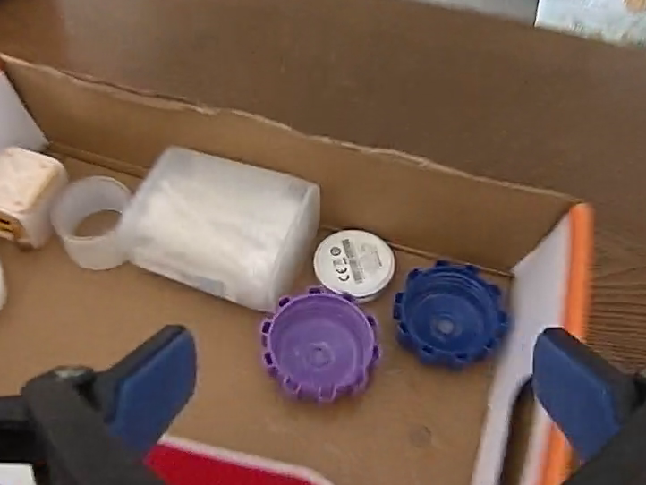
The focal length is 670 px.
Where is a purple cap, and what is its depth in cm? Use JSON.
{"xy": [318, 340], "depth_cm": 28.4}
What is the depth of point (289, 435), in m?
0.273
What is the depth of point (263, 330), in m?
0.286
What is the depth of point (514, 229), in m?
0.309
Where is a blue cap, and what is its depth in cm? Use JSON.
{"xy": [452, 319], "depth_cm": 29.8}
